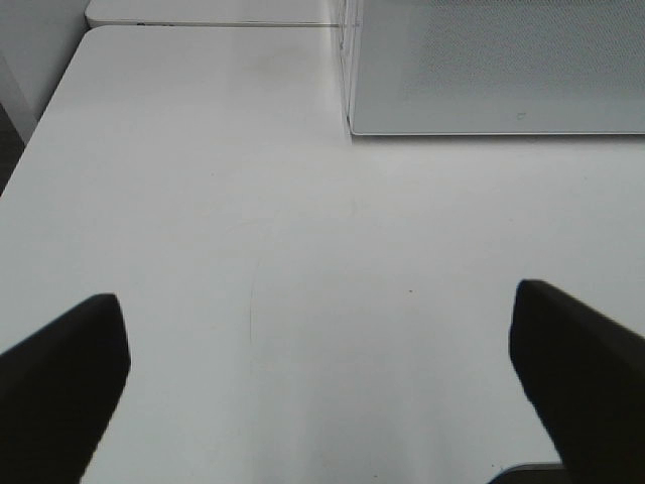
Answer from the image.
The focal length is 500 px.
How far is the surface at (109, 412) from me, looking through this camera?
It's roughly 11 centimetres from the lens.

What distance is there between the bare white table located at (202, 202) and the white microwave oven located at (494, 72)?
Roughly 31 centimetres in a straight line.

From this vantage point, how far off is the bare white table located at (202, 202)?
I'd estimate 49 centimetres.

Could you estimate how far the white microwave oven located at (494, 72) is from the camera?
Around 48 centimetres.

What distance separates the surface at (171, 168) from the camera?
Approximately 52 centimetres.

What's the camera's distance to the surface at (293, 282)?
It's 43 centimetres away.

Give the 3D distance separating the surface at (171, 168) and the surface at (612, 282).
About 43 centimetres, straight-line.

